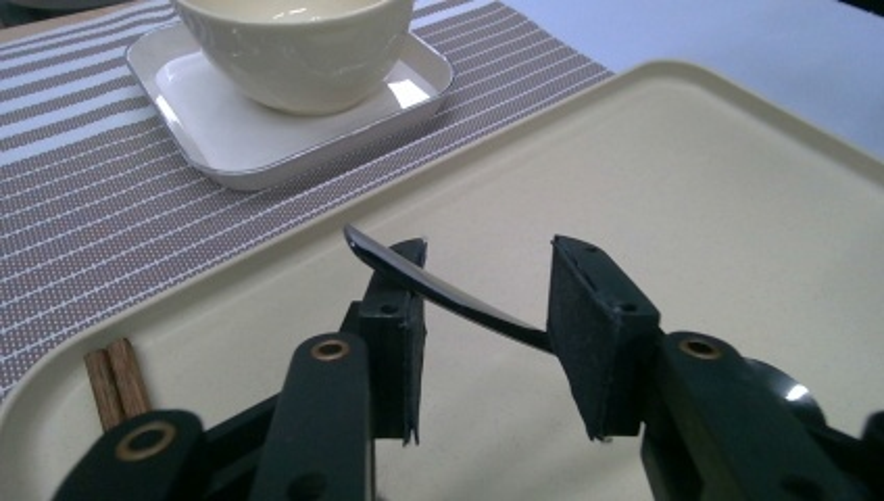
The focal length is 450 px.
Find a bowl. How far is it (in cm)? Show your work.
Position in the image: (305, 53)
Opposite edges: (207, 57), (397, 57)
Span in the image = 397 - 207 = 190 px
Physical span ≈ 9.1 cm
Depth = focal length × physical span / span in the image = 450 × 9.1 / 190 = 21.6 cm
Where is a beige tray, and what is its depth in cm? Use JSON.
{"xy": [664, 170], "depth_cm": 24.0}
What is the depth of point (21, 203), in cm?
20.7
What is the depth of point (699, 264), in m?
0.203
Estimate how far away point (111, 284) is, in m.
0.183
